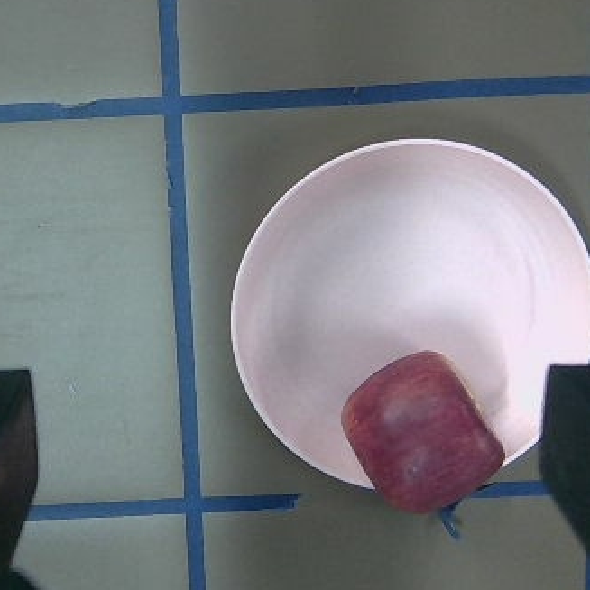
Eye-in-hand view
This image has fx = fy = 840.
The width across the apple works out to 0.065 metres.
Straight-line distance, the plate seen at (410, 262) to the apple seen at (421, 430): 0.096 metres.
